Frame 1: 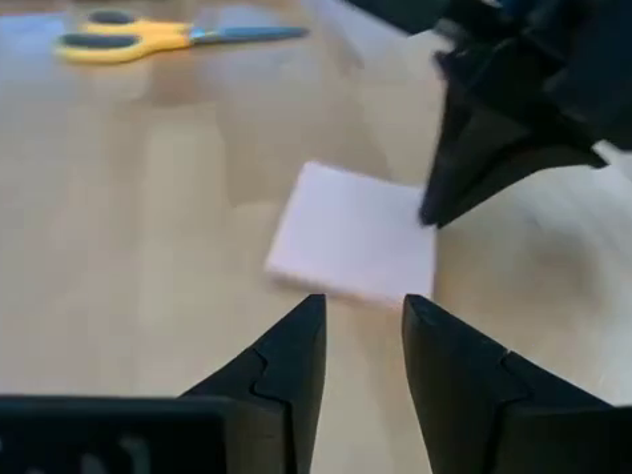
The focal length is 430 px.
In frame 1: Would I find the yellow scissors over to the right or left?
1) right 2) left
2
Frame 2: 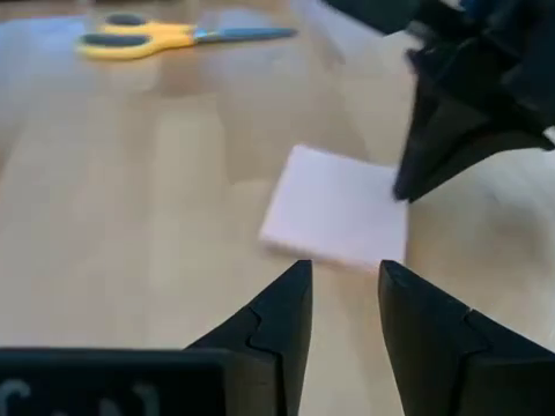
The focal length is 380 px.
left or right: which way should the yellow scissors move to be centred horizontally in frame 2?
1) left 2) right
2
